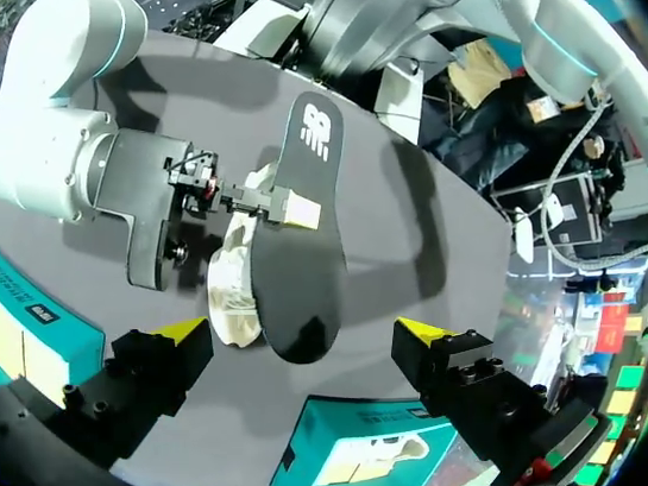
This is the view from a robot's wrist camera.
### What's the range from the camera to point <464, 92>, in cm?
It's roughly 148.4 centimeters from the lens.

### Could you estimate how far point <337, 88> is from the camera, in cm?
Somewhere near 80.4 centimeters.

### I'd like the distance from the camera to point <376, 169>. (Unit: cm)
51.8 centimeters.

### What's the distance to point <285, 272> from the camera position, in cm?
The camera is 20.8 centimeters from point <285, 272>.

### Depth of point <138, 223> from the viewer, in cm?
I'd say 13.7 centimeters.

